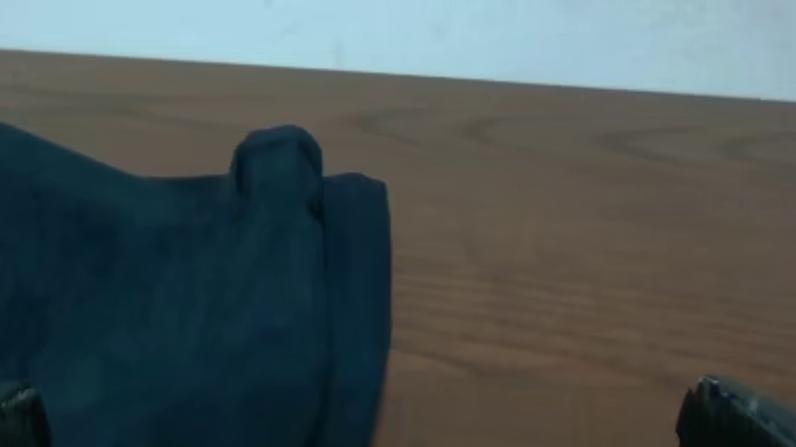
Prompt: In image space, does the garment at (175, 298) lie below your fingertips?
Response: no

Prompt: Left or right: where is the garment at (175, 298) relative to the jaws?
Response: left

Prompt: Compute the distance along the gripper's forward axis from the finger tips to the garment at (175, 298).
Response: 18.5 cm

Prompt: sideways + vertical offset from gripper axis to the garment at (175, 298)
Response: left 8.7 cm, down 11.6 cm

